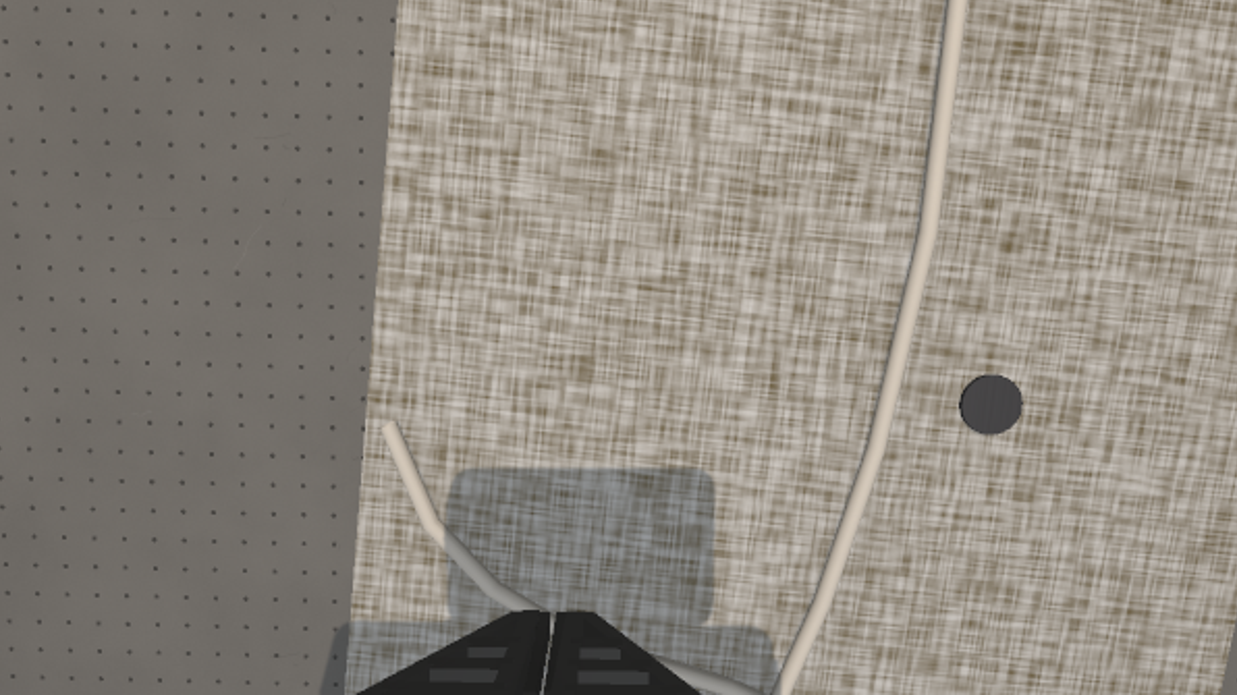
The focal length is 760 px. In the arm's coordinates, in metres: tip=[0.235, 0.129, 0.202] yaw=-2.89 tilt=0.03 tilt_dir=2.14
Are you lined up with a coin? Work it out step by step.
Coin: pixel (991, 403)
Spot straight below the gripper: (576, 448)
Error right in the picture ~ 0.134 m
Error up in the picture ~ 0.017 m
Picture right, in the arm's axes = (cos(yaw), sin(yaw)) = (cos(-2.89), sin(-2.89)) = (-0.969, -0.249)
Picture up, in the arm's axes = (-sin(yaw), cos(yaw)) = (0.249, -0.969)
Move = error right * picture right + error up * picture up = 0.134 * (-0.969, -0.249) + 0.017 * (0.249, -0.969) = (-0.126, -0.050) m
Target = tip + move = (0.235, 0.129) + (-0.126, -0.050) = (0.109, 0.079) m
Length of the move = sqrt((-0.126)**2 + (-0.050)**2) = 0.136 m
Lined up (within 0.02 m)? 0.136 >= 0.02, so no
